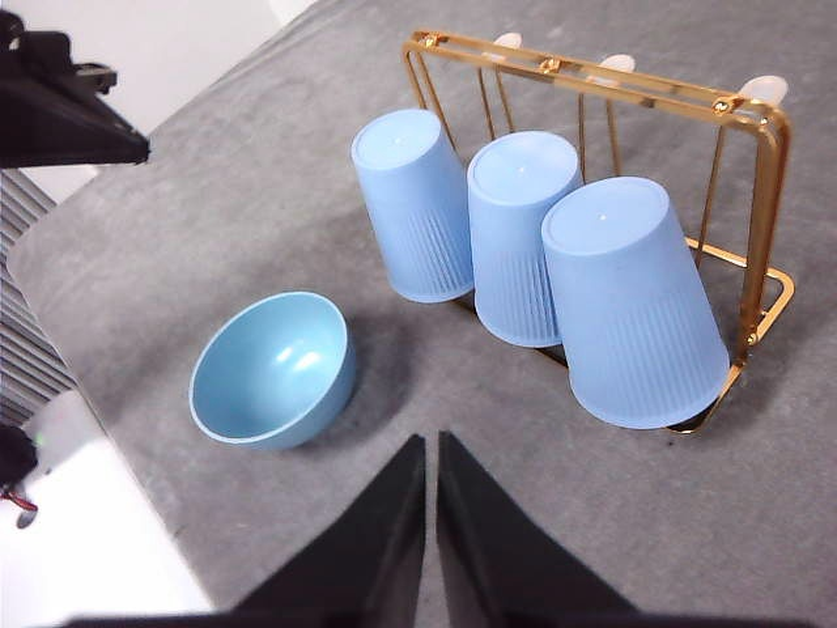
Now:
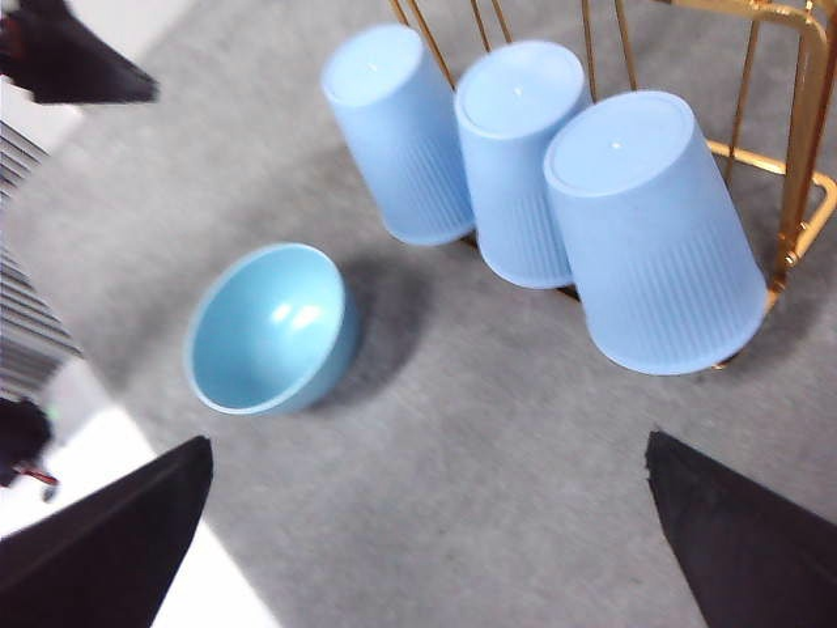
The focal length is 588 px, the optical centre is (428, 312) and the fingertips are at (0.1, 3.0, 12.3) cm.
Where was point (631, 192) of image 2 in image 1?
[615, 254]
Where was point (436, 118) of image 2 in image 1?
[447, 190]
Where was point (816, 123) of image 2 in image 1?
[769, 214]
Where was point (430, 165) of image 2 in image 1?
[439, 231]
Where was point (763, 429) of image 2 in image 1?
[726, 492]
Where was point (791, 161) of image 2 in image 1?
[751, 253]
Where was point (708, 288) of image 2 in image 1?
[678, 348]
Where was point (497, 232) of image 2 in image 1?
[494, 291]
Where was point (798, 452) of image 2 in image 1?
[757, 513]
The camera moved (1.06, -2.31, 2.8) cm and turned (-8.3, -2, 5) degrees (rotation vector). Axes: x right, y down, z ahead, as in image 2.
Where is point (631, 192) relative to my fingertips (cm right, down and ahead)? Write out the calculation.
Same point in image 1: (615, 254)
Lens distortion: small
Corrected for the turn = (615, 254) rotated by (8.3, 2, -5) degrees = (634, 147)
Parallax in y = 147 - 192 = -45 px
Pixels from centre = 147 - 312 = -165 px
Depth = (focal length · move down - pixels from centre · move ahead) / parallax = (588 · (-2.31) - (-165) · 2.8) / (-45) = (-1358.28 - (-462)) / (-45) = -896.28 / (-45) = 19.9 cm
Right of the camera = (x - centre x) · depth / focal length = (631 - 428) · 19.9 / 588 = 6.9 cm
Down from the camera = (y - centre y) · depth / focal length = (192 - 312) · 19.9 / 588 = -4.1 cm
Offset = (right, down, depth) - fingertips = (6.9, -4.1, 19.9) - (0.1, 3.0, 12.3) = (6.8, -7.1, 7.6) cm
Would the fingertips close on that exact spot? no
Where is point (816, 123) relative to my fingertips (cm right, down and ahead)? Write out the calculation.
Same point in image 1: (769, 214)
Lens distortion: small
Corrected for the turn = (769, 214) rotated by (8.3, 2, -5) degrees = (797, 88)
Parallax in y = 88 - 123 = -35 px
Pixels from centre = 88 - 312 = -224 px
Depth = (focal length · move down - pixels from centre · move ahead) / parallax = (588 · (-2.31) - (-224) · 2.8) / (-35) = (-1358.28 - (-627.2)) / (-35) = -731.08 / (-35) = 20.9 cm
Right of the camera = (x - centre x) · depth / focal length = (816 - 428) · 20.9 / 588 = 13.8 cm
Down from the camera = (y - centre y) · depth / focal length = (123 - 312) · 20.9 / 588 = -6.7 cm
Offset = (right, down, depth) - fingertips = (13.8, -6.7, 20.9) - (0.1, 3.0, 12.3) = (13.7, -9.7, 8.6) cm
Would the fingertips close on that exact spot? no
